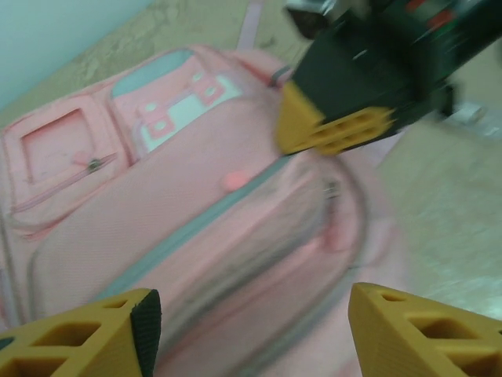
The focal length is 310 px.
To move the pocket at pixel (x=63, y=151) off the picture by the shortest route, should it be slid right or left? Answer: left
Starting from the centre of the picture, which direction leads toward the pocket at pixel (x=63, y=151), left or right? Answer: left
